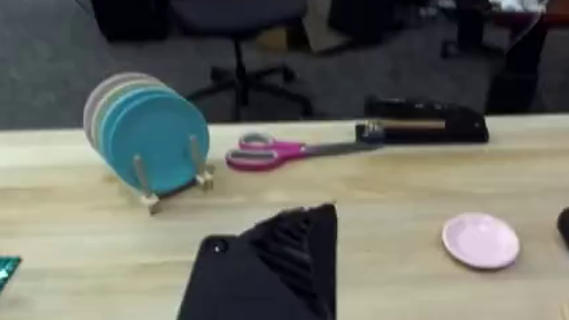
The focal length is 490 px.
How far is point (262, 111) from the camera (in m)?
2.440
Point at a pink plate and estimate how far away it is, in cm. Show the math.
Location: (479, 238)
Edges: (444, 241), (518, 241)
Size in pixels = 518 - 444 = 74 px
Real size ~ 7.8 cm
Depth = focal length * real size / size in pixels = 490 * 7.8 / 74 = 51.6 cm
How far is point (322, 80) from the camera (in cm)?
271.1
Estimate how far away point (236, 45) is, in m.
2.315
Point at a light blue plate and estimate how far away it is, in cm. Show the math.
Location: (148, 127)
Edges: (110, 111), (194, 167)
Size in pixels = sqrt((194 - 110)**2 + (167 - 111)**2) = 101 px
Real size ~ 11.3 cm
Depth = focal length * real size / size in pixels = 490 * 11.3 / 101 = 54.8 cm
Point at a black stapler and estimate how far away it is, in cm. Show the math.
Location: (410, 120)
Edges: (369, 119), (486, 126)
Size in pixels = sqrt((486 - 369)**2 + (126 - 119)**2) = 117 px
Real size ~ 16.2 cm
Depth = focal length * real size / size in pixels = 490 * 16.2 / 117 = 67.8 cm
